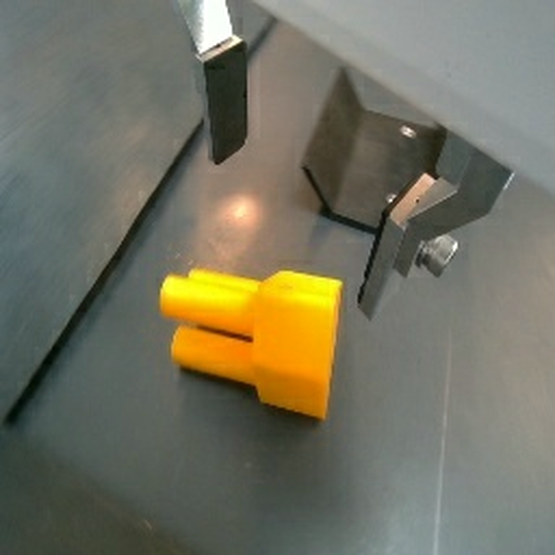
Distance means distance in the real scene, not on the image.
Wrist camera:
**Please compute the straight-line distance between pixel (x=224, y=248) and pixel (x=501, y=439).**
21.1 cm

**From the camera, how far is pixel (x=224, y=248)?**
27.4 cm

**Tell me which of pixel (x=63, y=137) and pixel (x=259, y=92) is more distant from the lens.**
pixel (x=259, y=92)

**Assess if pixel (x=157, y=241) is at a larger distance from the camera than pixel (x=501, y=439). Answer yes or no.**
yes

**Is pixel (x=87, y=152) more than 13 cm from where the picture was taken? Answer yes or no.**
yes

